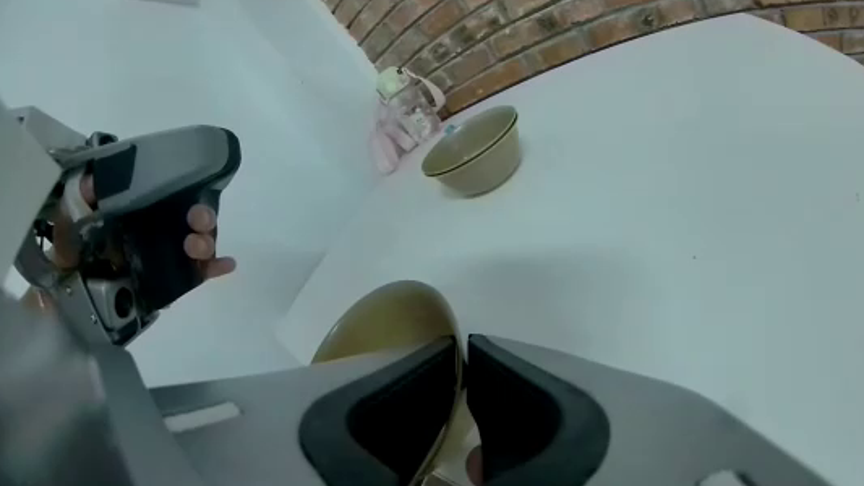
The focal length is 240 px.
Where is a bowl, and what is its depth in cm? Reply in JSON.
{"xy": [479, 154], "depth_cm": 20.8}
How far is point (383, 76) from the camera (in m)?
0.484
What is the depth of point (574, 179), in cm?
20.1
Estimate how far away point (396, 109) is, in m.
0.532
